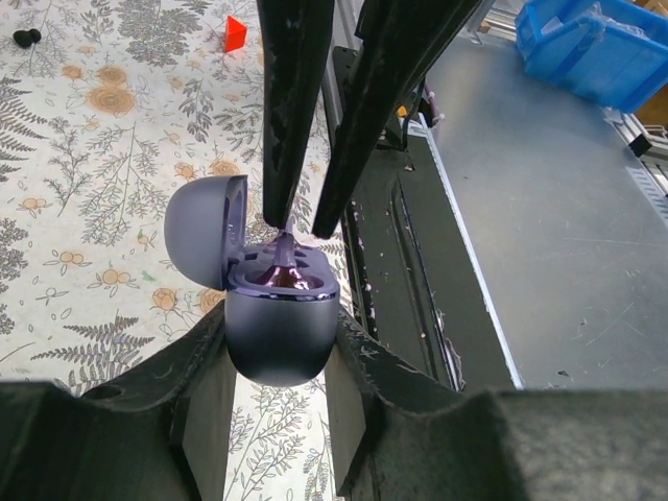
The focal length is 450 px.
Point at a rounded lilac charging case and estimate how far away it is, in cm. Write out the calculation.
Location: (280, 318)
Edge pixels: (200, 179), (317, 373)
Size in pixels = sqrt((317 - 200)^2 + (373 - 179)^2) = 227 px
Physical size ≈ 5.3 cm
Distance = focal length * physical size / size in pixels = 450 * 5.3 / 227 = 10.5 cm
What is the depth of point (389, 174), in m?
0.499
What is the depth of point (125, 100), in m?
0.457
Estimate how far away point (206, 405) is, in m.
0.084
